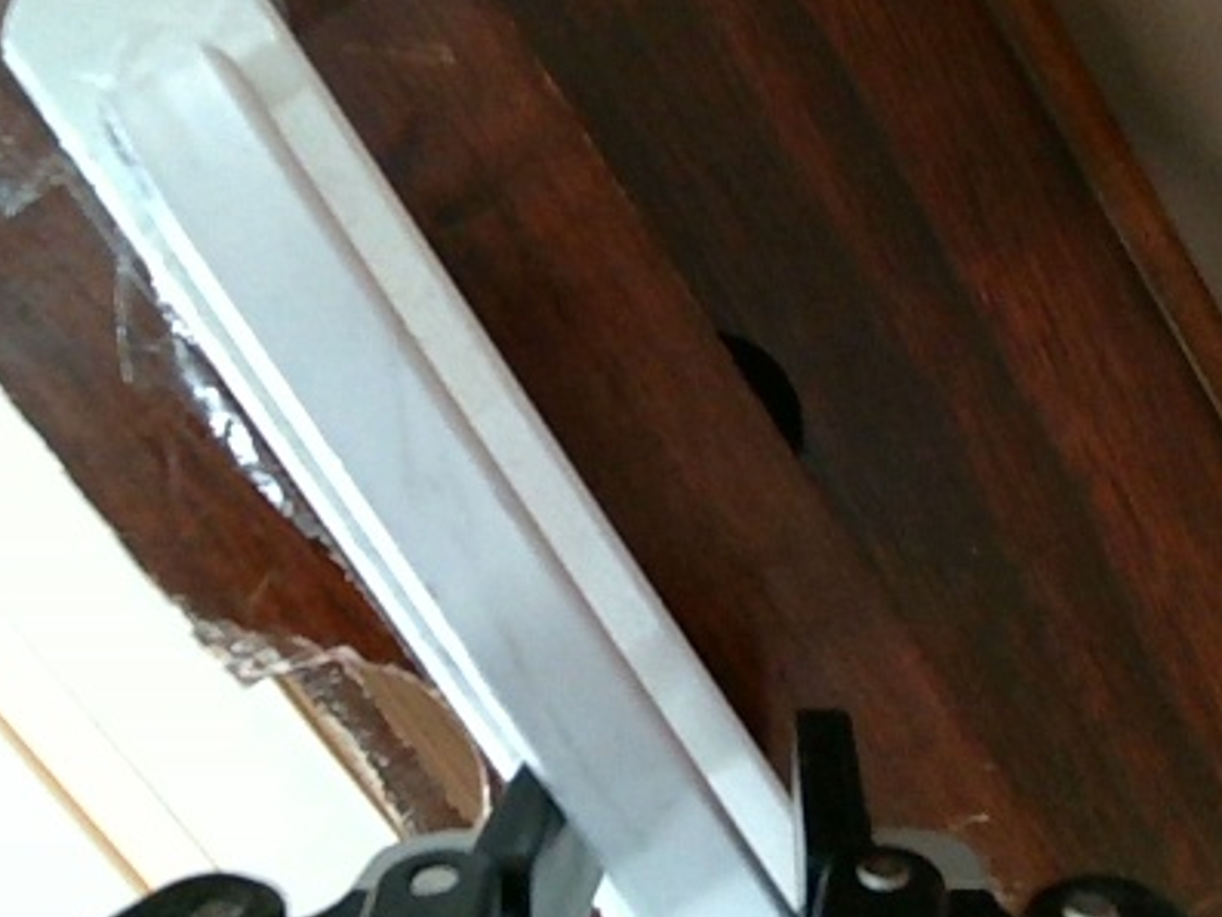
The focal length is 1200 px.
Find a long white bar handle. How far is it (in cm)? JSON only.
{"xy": [364, 395], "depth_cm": 12.9}
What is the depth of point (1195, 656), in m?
0.29
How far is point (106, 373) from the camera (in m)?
0.15
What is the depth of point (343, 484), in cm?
13.2
